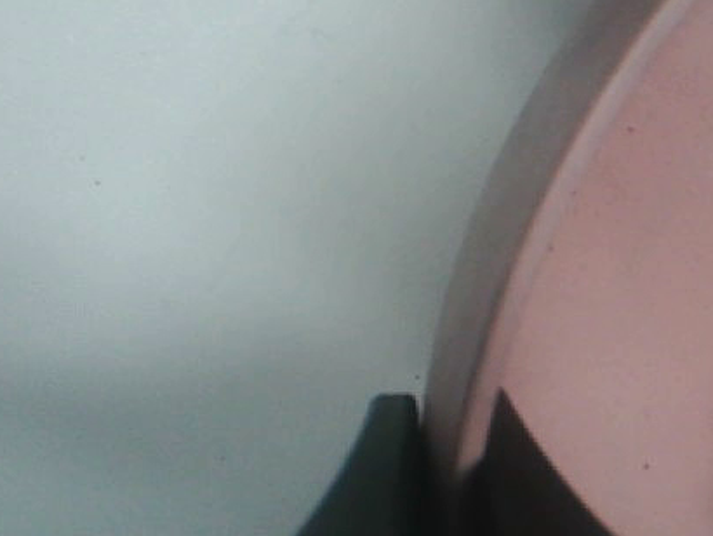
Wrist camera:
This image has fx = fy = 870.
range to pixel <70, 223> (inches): 7.1
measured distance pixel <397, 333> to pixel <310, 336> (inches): 1.0
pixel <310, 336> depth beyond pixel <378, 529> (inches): 5.1
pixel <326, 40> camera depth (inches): 7.8
